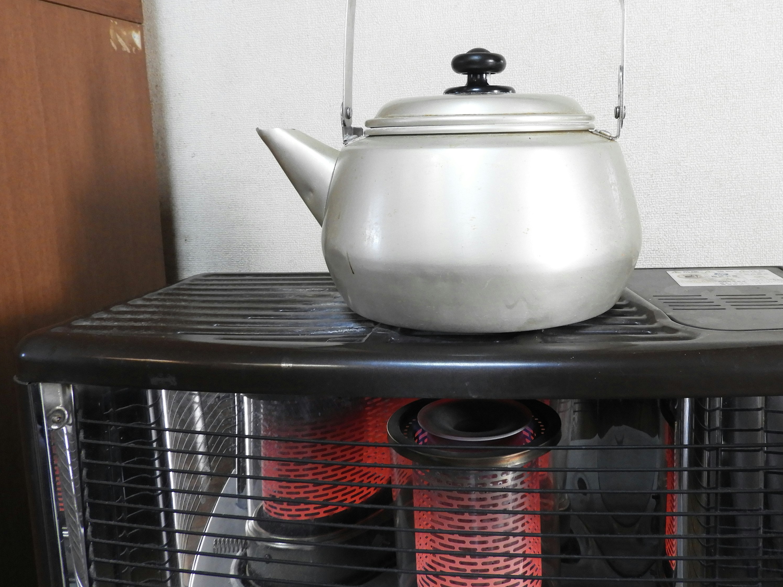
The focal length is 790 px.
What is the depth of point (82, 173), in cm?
75.5
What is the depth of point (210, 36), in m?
0.90
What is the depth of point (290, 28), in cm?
87.5
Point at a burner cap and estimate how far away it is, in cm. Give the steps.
Position in the image: (473, 419)
Edge pixels: (416, 419), (531, 418)
Apparent size = √((531 − 416)² + (419 − 418)²) = 115 px
True size ≈ 8.3 cm
Distance = focal length × true size / apparent size = 790 × 8.3 / 115 = 57.0 cm
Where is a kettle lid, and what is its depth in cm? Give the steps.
Position in the image: (479, 107)
Edge pixels: (364, 125), (590, 114)
Apparent size = √((590 − 364)² + (125 − 114)²) = 226 px
True size ≈ 14.8 cm
Distance = focal length × true size / apparent size = 790 × 14.8 / 226 = 51.7 cm
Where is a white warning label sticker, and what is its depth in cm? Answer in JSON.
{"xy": [726, 278], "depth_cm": 66.2}
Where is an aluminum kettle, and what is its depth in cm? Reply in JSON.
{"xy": [470, 179], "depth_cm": 47.9}
